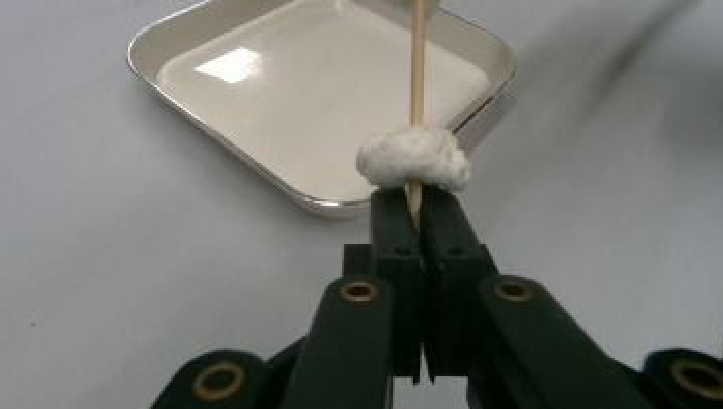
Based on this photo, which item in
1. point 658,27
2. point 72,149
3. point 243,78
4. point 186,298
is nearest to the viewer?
point 186,298

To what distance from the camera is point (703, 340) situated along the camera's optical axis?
16.0 cm

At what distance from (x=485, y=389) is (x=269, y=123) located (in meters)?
0.16

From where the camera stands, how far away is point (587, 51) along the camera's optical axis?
0.27m

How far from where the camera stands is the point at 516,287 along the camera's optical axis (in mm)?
66

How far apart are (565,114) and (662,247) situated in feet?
0.27

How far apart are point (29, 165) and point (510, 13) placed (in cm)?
28.4

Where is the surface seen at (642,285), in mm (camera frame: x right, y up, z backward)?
(109, -32, -171)

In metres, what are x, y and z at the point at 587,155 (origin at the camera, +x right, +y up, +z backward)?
(0.110, 0.024, -0.214)

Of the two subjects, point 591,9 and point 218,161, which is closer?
point 218,161

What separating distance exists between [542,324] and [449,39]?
22.1 centimetres

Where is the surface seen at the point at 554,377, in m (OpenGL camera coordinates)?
(0.021, -0.019, -0.049)

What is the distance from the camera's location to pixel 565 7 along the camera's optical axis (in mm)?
304

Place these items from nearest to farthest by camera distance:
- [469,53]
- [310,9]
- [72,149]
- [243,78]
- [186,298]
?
[186,298]
[72,149]
[243,78]
[469,53]
[310,9]

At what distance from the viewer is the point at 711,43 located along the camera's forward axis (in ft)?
0.95

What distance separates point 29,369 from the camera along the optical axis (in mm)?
134

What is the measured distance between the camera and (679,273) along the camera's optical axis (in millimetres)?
176

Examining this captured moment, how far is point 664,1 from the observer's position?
12.74 inches

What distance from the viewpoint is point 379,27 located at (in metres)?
0.26

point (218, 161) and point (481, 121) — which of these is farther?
point (481, 121)

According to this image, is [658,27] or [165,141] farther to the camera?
[658,27]

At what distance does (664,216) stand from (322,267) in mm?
153

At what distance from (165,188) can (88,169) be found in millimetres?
34
